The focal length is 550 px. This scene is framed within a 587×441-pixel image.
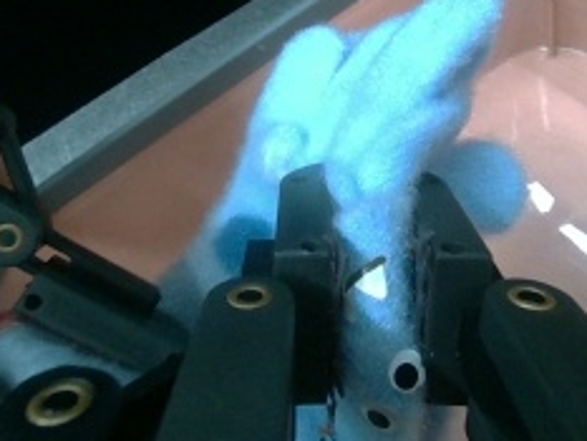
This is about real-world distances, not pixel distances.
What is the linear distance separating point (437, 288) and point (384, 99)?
32 millimetres

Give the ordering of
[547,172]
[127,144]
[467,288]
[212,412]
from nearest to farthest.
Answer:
[212,412], [467,288], [127,144], [547,172]

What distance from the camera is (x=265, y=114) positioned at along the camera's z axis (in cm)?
10.2

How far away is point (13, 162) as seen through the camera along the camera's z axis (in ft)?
0.322

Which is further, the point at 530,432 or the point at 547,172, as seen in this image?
the point at 547,172

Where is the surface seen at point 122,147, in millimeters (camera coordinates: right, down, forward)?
(-62, -27, 197)

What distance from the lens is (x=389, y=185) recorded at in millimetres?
86

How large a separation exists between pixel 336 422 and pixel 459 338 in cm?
2.4

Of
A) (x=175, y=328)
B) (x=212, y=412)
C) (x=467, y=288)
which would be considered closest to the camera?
(x=212, y=412)

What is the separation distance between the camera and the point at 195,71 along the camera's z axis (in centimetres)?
19.7

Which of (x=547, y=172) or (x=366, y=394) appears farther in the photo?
(x=547, y=172)

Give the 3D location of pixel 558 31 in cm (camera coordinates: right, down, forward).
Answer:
(11.7, -8.4, 23.4)

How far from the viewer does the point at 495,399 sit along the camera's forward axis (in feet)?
0.216

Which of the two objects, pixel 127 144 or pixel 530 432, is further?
pixel 127 144

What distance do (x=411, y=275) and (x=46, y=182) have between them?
6.18 inches

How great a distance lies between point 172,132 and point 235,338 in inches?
5.93

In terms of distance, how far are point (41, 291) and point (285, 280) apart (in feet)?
0.131

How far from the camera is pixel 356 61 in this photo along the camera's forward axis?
95mm

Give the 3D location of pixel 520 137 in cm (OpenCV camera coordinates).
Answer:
(9.7, -3.6, 22.9)

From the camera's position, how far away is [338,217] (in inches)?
3.34

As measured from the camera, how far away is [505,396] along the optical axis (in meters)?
0.064

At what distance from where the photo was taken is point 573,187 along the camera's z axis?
0.690 feet
